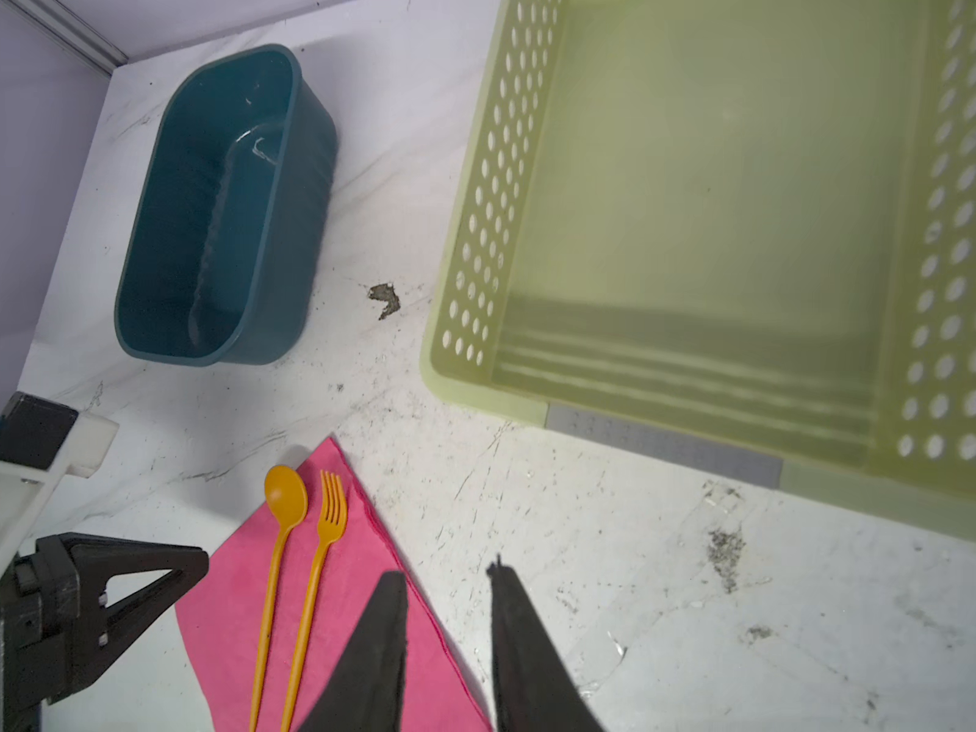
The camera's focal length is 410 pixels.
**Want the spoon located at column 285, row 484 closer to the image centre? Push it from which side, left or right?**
left

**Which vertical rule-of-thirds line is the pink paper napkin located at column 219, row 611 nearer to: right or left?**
left

